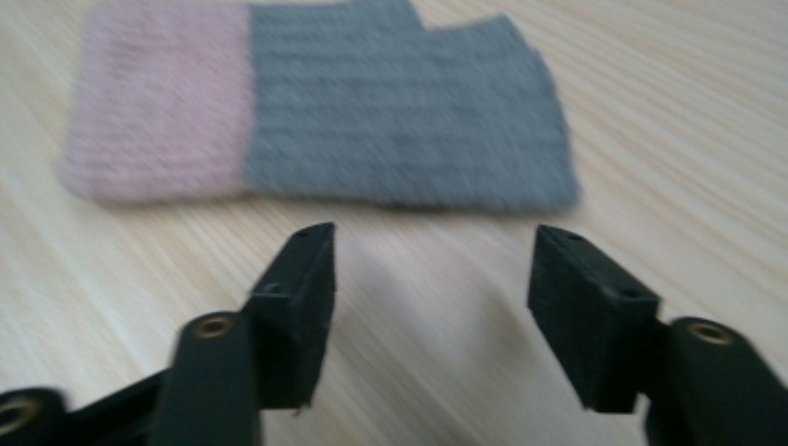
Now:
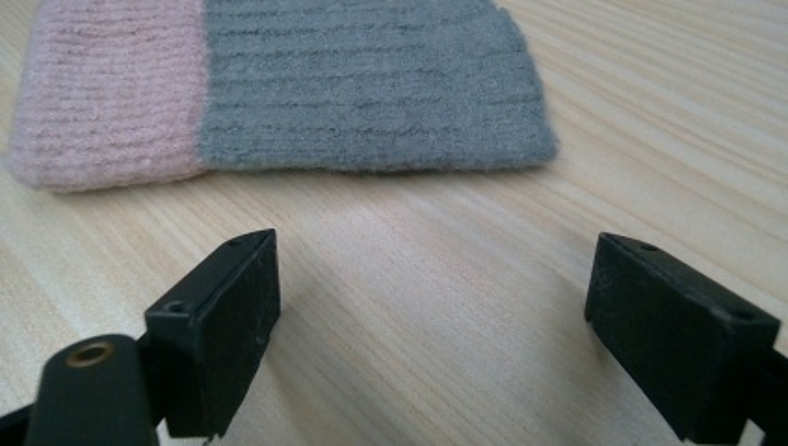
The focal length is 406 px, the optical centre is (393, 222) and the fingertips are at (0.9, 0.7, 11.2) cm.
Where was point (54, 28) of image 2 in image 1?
[106, 39]
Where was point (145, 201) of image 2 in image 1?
[188, 219]
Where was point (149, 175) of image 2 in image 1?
[195, 195]
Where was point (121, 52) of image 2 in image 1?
[171, 70]
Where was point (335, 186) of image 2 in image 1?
[370, 218]
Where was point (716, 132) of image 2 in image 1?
[725, 188]
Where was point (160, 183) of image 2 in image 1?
[204, 202]
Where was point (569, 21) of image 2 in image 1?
[598, 66]
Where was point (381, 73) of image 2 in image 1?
[419, 108]
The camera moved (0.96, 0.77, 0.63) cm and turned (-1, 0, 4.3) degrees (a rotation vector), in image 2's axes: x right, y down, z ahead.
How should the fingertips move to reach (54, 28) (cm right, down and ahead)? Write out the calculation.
Match in image 1: (106, 39)
Lens distortion: small
Corrected for the turn = (106, 39) rotated by (1, 0, -4.3) degrees = (91, 53)
Shift in x = 91 − 54 = 37 px
Pixels from centre = 91 − 393 = -302 px
Depth = (focal length × move right − pixels from centre × move ahead) / shift = (406 × 0.96 − (-302) × 0.63) / 37 = (389.76 − (-190.26)) / 37 = 580.02 / 37 = 15.7 cm
Right of the camera = (x − centre x) × depth / focal length = (54 − 393) × 15.7 / 406 = -13.1 cm
Down from the camera = (y − centre y) × depth / focal length = (28 − 222) × 15.7 / 406 = -7.5 cm
From the fingertips = (right, down, depth) − fingertips = (-13.1, -7.5, 15.7) − (0.9, 0.7, 11.2) = (-14.0, -8.2, 4.5) cm
If I closed now, would that point be between the fingertips? no
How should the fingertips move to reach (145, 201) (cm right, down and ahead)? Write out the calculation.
Match in image 1: (188, 219)
Lens distortion: small
Corrected for the turn = (188, 219) rotated by (1, 0, -4.3) degrees = (188, 227)
Shift in x = 188 − 145 = 43 px
Pixels from centre = 188 − 393 = -205 px
Depth = (focal length × move right − pixels from centre × move ahead) / shift = (406 × 0.96 − (-205) × 0.63) / 43 = (389.76 − (-129.15)) / 43 = 518.91 / 43 = 12.1 cm
Right of the camera = (x − centre x) × depth / focal length = (145 − 393) × 12.1 / 406 = -7.4 cm
Down from the camera = (y − centre y) × depth / focal length = (201 − 222) × 12.1 / 406 = -0.6 cm
From the fingertips = (right, down, depth) − fingertips = (-7.4, -0.6, 12.1) − (0.9, 0.7, 11.2) = (-8.3, -1.3, 0.9) cm
If I closed now, would that point be between the fingertips? no
